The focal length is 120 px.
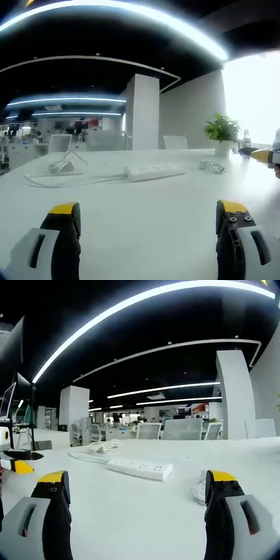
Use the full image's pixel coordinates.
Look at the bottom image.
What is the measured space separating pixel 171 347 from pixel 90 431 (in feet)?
10.814

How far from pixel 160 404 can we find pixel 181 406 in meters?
0.841

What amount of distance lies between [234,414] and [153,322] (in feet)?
7.735

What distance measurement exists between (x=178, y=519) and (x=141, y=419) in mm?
4553

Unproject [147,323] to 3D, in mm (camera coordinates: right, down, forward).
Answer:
(149, -1804, 1791)

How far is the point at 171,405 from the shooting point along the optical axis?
15.336 ft

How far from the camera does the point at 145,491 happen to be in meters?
0.250

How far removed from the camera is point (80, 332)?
162.3 cm

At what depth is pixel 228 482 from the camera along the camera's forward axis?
7.3 centimetres

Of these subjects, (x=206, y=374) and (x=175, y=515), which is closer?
(x=175, y=515)

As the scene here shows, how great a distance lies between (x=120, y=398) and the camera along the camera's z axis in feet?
16.011

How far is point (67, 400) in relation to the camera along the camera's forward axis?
4.246 meters

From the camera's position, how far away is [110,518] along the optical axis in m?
0.152

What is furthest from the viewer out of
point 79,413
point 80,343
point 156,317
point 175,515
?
point 79,413

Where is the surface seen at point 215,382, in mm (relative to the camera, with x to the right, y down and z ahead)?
(2586, -1258, 3521)

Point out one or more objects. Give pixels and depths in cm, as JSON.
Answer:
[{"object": "power strip", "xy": [139, 468], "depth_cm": 33.4}]

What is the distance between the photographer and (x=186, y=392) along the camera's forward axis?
4.515 meters

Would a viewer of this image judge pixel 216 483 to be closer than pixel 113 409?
Yes
